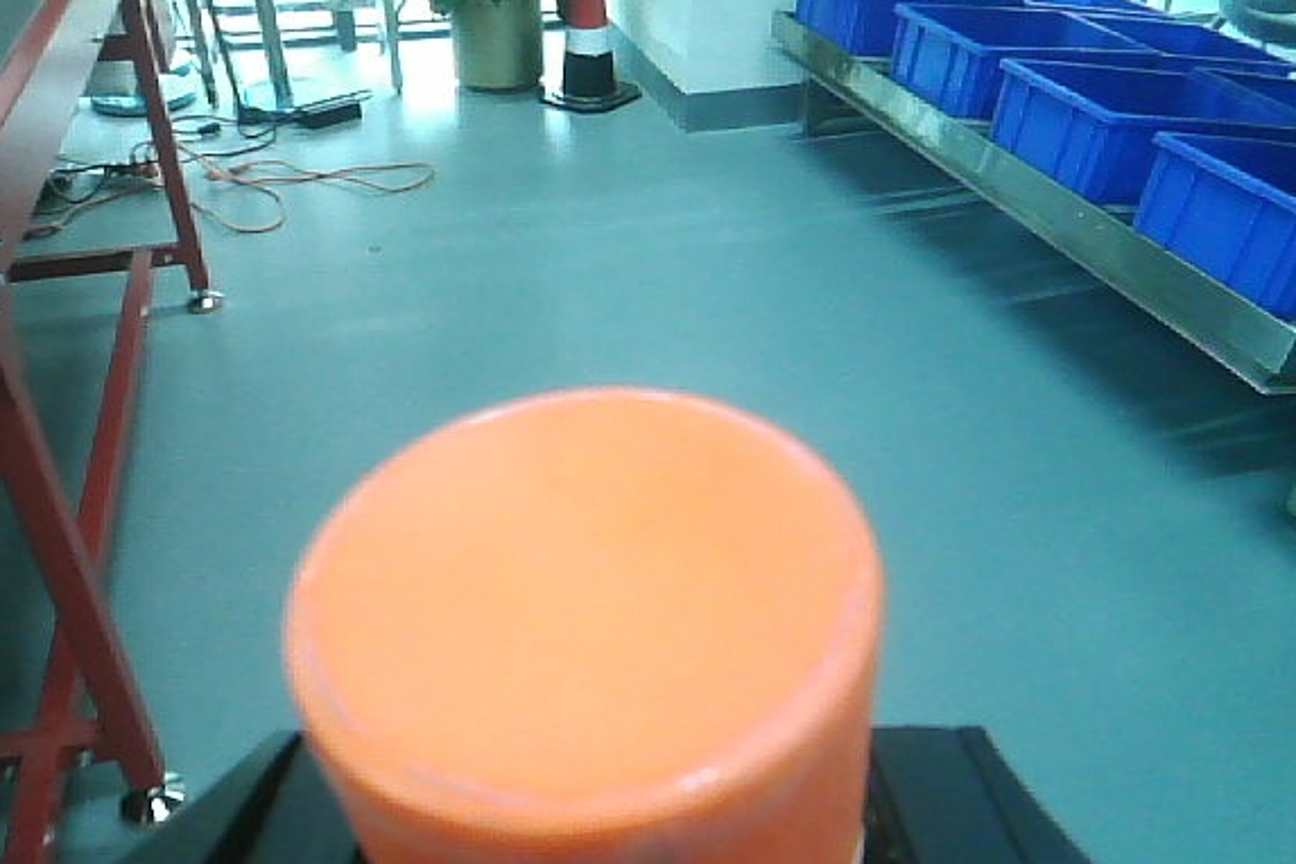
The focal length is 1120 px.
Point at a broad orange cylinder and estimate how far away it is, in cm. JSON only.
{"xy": [586, 645], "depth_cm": 8.2}
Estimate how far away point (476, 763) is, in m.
0.07
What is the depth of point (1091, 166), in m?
2.11
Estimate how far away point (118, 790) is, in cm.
141.6
